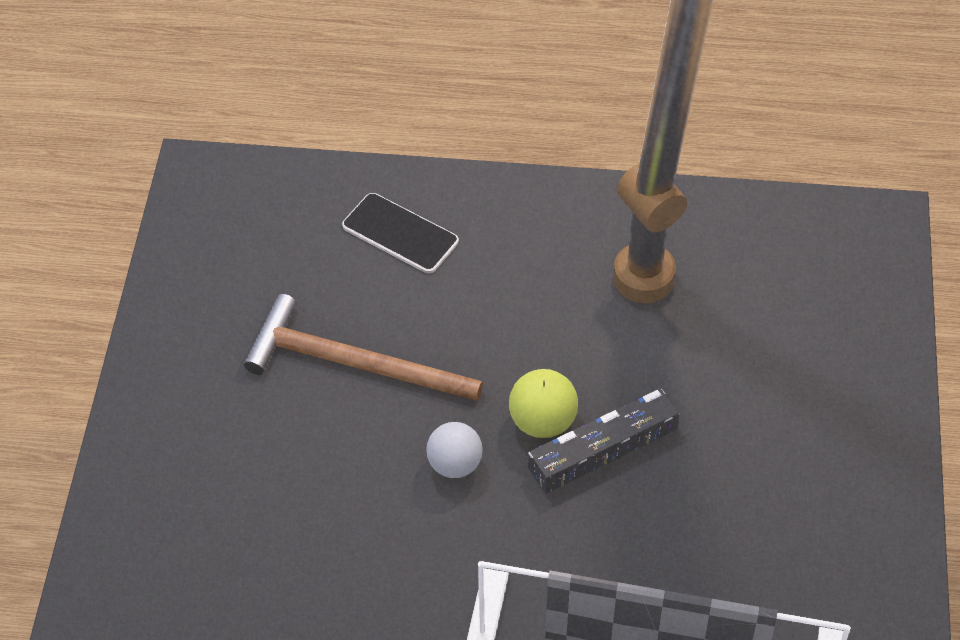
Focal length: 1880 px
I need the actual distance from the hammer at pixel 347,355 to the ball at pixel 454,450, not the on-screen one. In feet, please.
Approx. 0.7 feet.
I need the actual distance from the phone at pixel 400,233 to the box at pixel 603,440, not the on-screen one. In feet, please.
Approx. 1.4 feet.
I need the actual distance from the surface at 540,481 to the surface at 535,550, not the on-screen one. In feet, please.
Approx. 0.3 feet.
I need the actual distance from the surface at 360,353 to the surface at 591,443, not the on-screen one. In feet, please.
Approx. 1.0 feet.
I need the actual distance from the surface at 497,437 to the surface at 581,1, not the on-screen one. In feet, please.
Approx. 5.4 feet.
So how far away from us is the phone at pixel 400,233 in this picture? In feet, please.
Approx. 8.1 feet.
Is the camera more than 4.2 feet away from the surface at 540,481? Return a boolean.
True
